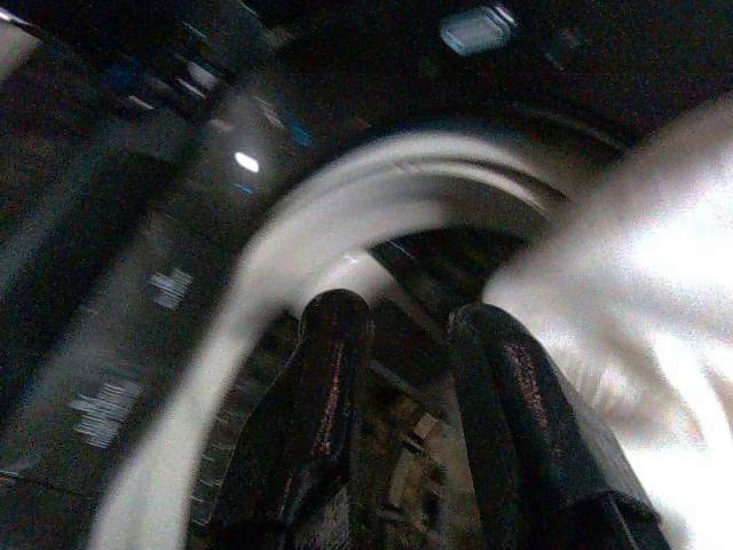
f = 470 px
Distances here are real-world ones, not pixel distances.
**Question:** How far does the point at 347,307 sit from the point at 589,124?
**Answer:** Roughly 8.8 inches

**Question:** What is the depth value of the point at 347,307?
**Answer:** Roughly 3.5 inches

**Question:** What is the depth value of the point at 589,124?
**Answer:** Roughly 9.9 inches

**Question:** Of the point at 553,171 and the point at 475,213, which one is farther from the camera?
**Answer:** The point at 475,213

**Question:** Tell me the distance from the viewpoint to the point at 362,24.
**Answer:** Roughly 12.0 inches

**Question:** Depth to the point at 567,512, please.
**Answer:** Roughly 2.2 inches

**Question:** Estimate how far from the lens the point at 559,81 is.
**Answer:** Roughly 9.9 inches

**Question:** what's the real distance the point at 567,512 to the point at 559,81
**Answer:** Roughly 9.9 inches

